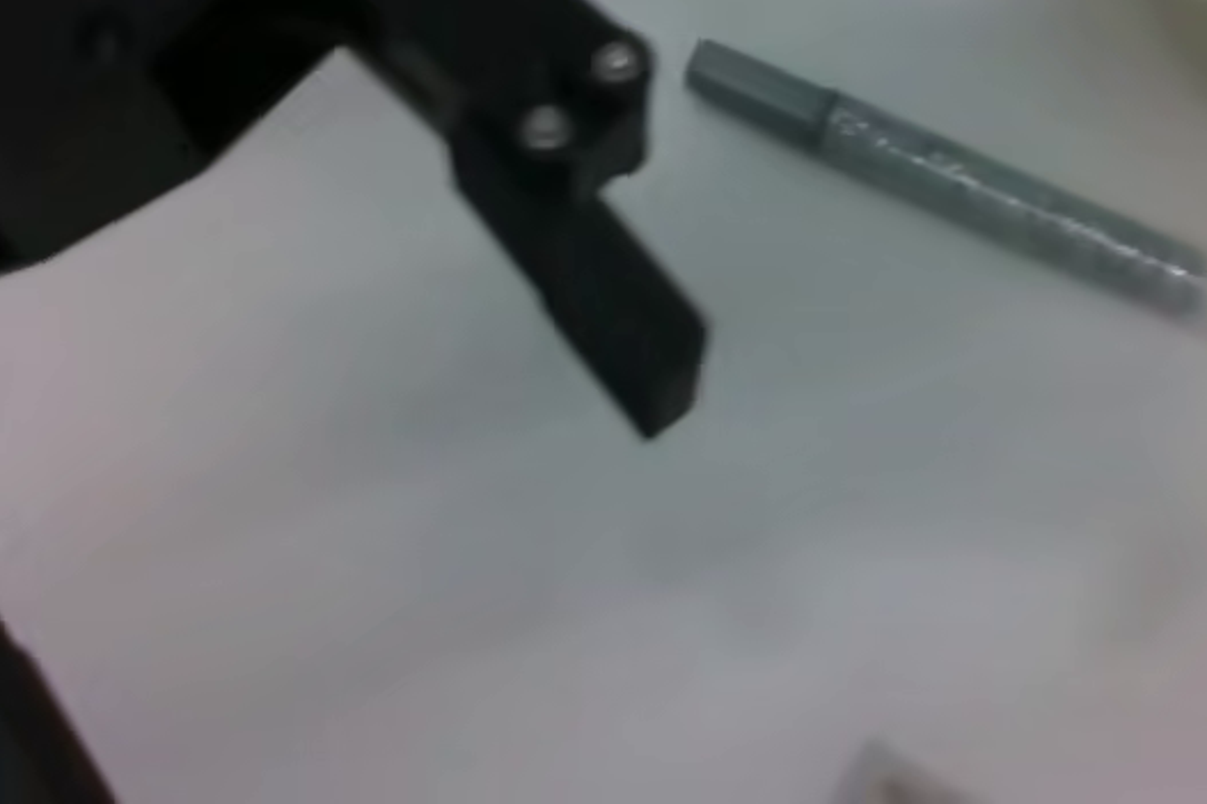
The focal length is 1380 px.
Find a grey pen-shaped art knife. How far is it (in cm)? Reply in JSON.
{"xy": [976, 191], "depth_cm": 27.6}
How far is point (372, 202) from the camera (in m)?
0.301
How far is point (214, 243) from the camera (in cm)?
30.1
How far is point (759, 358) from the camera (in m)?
0.280
